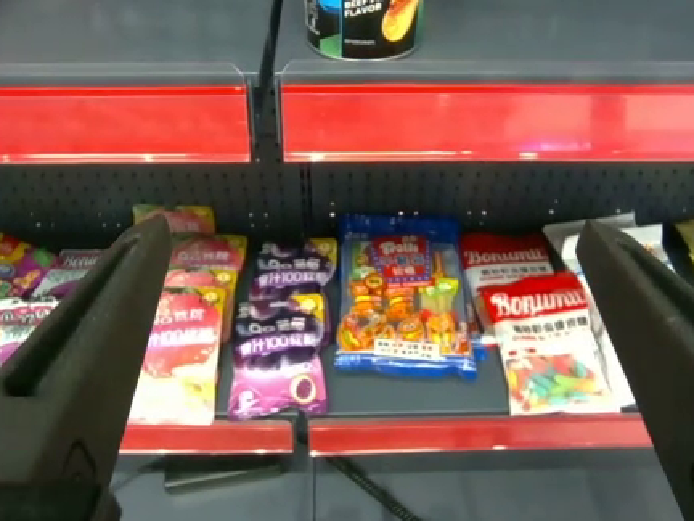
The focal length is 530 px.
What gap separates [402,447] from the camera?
0.590 m

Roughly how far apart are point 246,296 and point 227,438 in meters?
0.179

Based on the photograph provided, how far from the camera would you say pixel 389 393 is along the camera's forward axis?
59.7cm

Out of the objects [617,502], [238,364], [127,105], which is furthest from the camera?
[617,502]

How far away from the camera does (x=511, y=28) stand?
12.46 inches

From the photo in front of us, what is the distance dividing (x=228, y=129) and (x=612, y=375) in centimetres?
53.6

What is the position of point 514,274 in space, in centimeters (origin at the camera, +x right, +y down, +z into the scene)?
(21.6, 1.9, 68.5)

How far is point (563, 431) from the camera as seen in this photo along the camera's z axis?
0.596m

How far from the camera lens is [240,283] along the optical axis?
691 mm

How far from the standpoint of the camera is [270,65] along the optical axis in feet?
0.988

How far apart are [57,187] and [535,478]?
2.946 ft

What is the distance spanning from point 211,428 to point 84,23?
0.418 meters

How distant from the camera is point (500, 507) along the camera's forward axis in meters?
0.897

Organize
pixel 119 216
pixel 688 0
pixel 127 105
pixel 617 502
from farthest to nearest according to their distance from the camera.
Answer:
pixel 617 502 > pixel 119 216 > pixel 688 0 > pixel 127 105

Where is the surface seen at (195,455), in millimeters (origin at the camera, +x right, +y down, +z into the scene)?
(-265, 342, 911)

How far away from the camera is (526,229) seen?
2.563 ft

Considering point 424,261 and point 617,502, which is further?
point 617,502

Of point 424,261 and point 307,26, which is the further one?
point 424,261

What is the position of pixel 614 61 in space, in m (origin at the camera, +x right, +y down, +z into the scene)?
(0.141, -0.105, 0.281)

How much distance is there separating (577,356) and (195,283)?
0.466 meters

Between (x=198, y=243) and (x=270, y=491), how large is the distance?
0.454 m

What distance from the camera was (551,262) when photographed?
0.700 m

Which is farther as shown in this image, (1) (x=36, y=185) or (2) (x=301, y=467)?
(2) (x=301, y=467)
